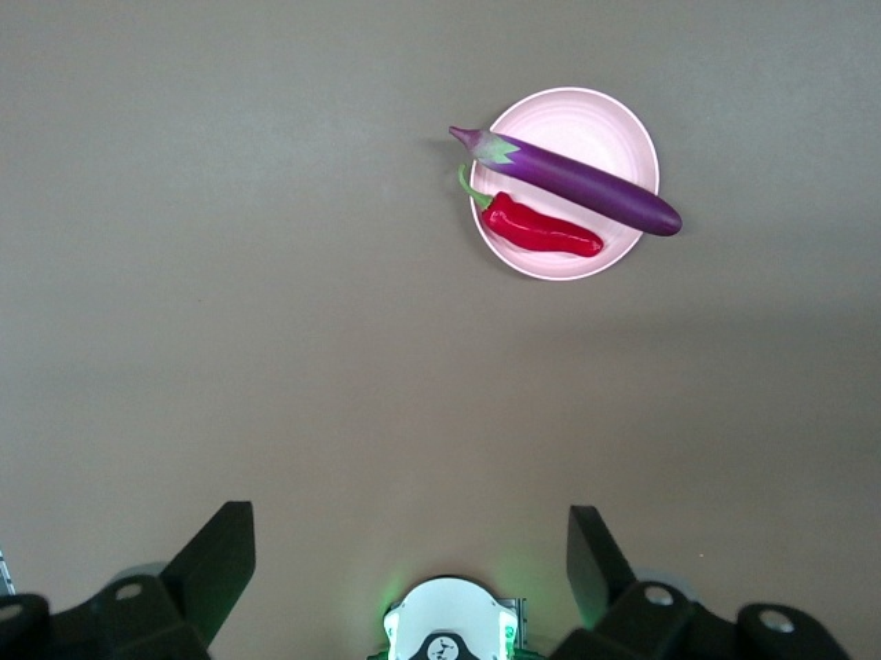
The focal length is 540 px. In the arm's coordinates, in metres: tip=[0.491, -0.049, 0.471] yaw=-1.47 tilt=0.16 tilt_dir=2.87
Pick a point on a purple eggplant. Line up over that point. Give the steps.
Purple eggplant: pixel (582, 184)
Spot straight below the gripper: (459, 292)
Error right in the picture ≈ 0.126 m
Error up in the picture ≈ 0.117 m
Picture right, in the arm's axes = (cos(yaw), sin(yaw)) = (cos(-1.47), sin(-1.47)) = (0.101, -0.995)
Picture up, in the arm's axes = (-sin(yaw), cos(yaw)) = (0.995, 0.101)
Move = error right * picture right + error up * picture up = 0.126 * (0.101, -0.995) + 0.117 * (0.995, 0.101) = (0.129, -0.114) m
New position = tip + move = (0.491, -0.049) + (0.129, -0.114) = (0.620, -0.163) m
Distance to move = sqrt(0.129^2 + (-0.114)^2) = 0.172 m
Lined up before moving (within 0.02 m)? 0.172 >= 0.02, so no
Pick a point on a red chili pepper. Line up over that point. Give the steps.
Red chili pepper: pixel (537, 233)
Spot straight below the gripper: (459, 292)
Error right in the picture ≈ 0.084 m
Error up in the picture ≈ 0.069 m
Picture right, in the arm's axes = (cos(yaw), sin(yaw)) = (cos(-1.47), sin(-1.47)) = (0.101, -0.995)
Picture up, in the arm's axes = (-sin(yaw), cos(yaw)) = (0.995, 0.101)
Move = error right * picture right + error up * picture up = 0.084 * (0.101, -0.995) + 0.069 * (0.995, 0.101) = (0.077, -0.077) m
New position = tip + move = (0.491, -0.049) + (0.077, -0.077) = (0.568, -0.126) m
Distance to move = sqrt(0.077^2 + (-0.077)^2) = 0.109 m
Lined up before moving (within 0.02 m)? 0.109 >= 0.02, so no
